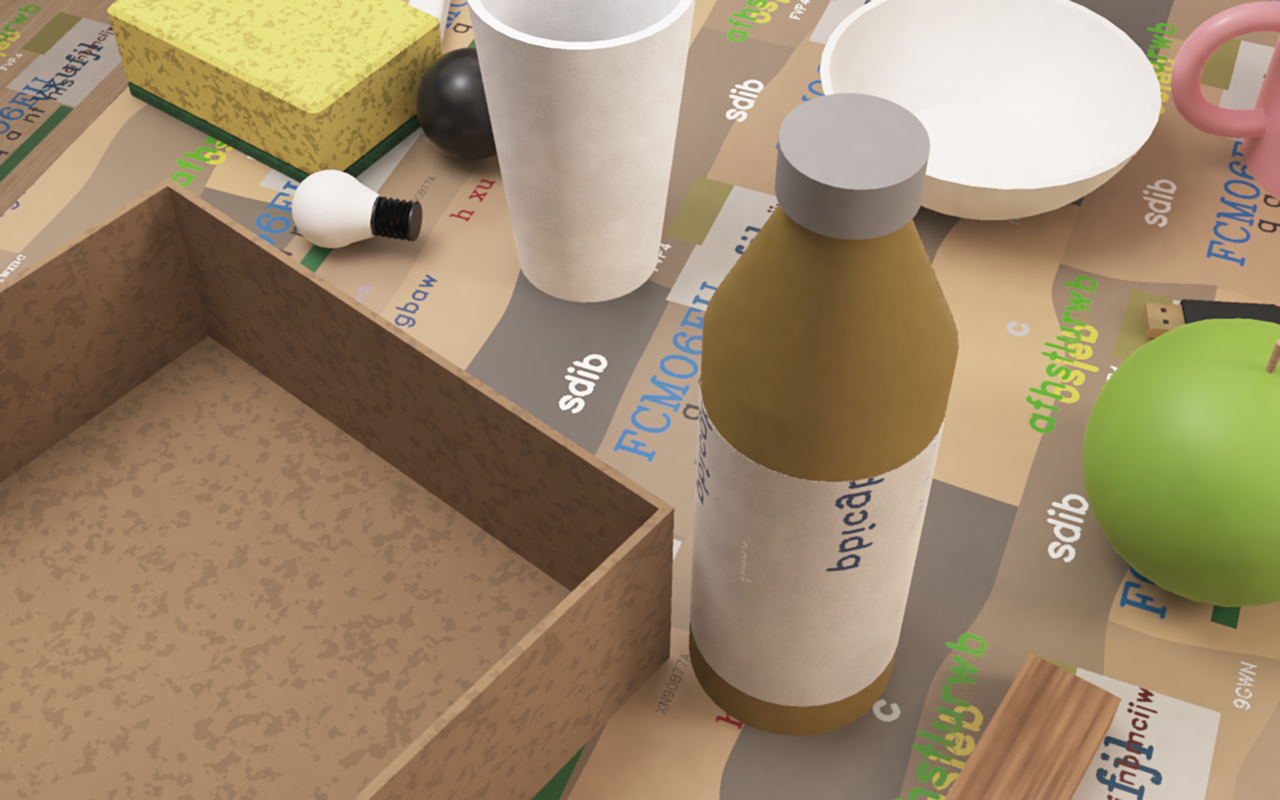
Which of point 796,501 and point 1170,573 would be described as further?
point 1170,573

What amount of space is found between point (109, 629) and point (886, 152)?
0.864ft

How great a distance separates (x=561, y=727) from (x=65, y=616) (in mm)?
148

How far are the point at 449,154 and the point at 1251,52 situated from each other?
1.030 ft

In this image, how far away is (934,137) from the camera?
1.989 ft

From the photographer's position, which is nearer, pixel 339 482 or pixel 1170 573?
pixel 1170 573

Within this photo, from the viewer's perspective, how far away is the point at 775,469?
36.7 centimetres

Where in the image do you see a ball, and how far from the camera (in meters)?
(456, 106), 0.574 meters

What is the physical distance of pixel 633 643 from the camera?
17.12 inches

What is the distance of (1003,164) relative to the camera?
0.596m

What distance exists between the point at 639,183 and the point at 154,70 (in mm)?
203

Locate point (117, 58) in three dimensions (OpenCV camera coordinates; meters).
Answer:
(-0.537, -0.351, 1.714)

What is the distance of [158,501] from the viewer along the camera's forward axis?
494 millimetres

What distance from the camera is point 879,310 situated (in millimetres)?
342

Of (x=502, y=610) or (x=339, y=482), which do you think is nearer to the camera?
(x=502, y=610)

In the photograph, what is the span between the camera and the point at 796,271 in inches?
13.43

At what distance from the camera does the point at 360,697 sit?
449 mm

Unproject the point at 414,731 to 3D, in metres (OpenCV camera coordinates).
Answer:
(-0.060, 0.088, 0.442)

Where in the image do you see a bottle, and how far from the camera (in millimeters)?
(819, 426), 352 millimeters
